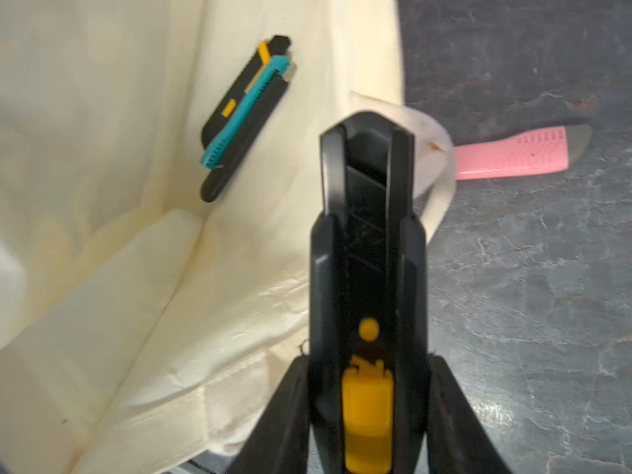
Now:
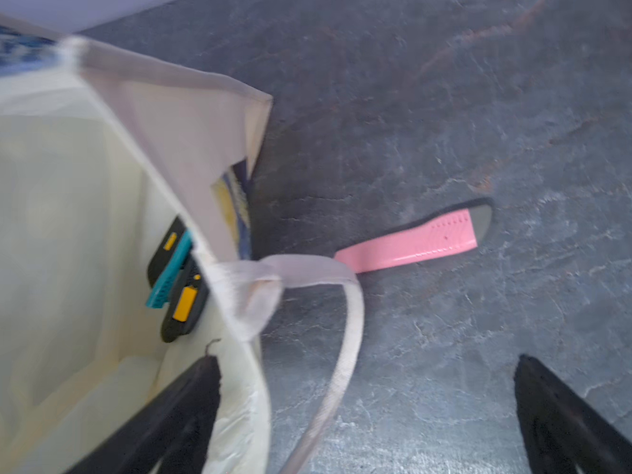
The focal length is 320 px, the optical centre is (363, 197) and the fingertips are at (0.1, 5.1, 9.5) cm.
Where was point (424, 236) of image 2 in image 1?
[507, 151]
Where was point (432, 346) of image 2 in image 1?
[494, 265]
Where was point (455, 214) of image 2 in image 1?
[548, 130]
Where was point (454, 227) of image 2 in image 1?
[545, 144]
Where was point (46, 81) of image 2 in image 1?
out of view
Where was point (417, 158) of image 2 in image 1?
[508, 65]
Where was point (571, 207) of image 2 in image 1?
out of view
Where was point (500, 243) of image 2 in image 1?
[592, 169]
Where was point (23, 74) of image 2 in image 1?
out of view
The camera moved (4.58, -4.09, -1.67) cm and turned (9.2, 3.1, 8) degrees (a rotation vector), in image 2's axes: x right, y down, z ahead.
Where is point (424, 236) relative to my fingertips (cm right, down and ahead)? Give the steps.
In image 1: (507, 151)
Lens distortion: small
Without the rotation = (507, 151) rotated by (-9.2, -3.1, -8) degrees = (481, 185)
Disparity in x = 481 − 424 = 57 px
Pixels from centre = 481 − 363 = 118 px
Depth = (focal length × move right − pixels from centre × move ahead) / disparity = (320 × 4.58 − 118 × (-1.67)) / 57 = (1465.6 − (-197.06)) / 57 = 1662.66 / 57 = 29.2 cm
Right of the camera ≈ 5.6 cm
Down from the camera ≈ 3.4 cm
From the fingertips = (right, down, depth) − fingertips = (5.6, 3.4, 29.2) − (0.1, 5.1, 9.5) = (5.5, -1.7, 19.7) cm
Between the fingers? no
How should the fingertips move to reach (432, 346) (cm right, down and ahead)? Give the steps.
In image 1: (494, 265)
Lens distortion: small
Without the rotation = (494, 265) rotated by (-9.2, -3.1, -8) degrees = (491, 300)
Disparity in x = 491 − 432 = 59 px
Pixels from centre = 491 − 363 = 128 px
Depth = (focal length × move right − pixels from centre × move ahead) / disparity = (320 × 4.58 − 128 × (-1.67)) / 59 = (1465.6 − (-213.76)) / 59 = 1679.36 / 59 = 28.5 cm
Right of the camera ≈ 6.1 cm
Down from the camera ≈ 12.4 cm
From the fingertips = (right, down, depth) − fingertips = (6.1, 12.4, 28.5) − (0.1, 5.1, 9.5) = (6.0, 7.3, 19.0) cm
Between the fingers? no
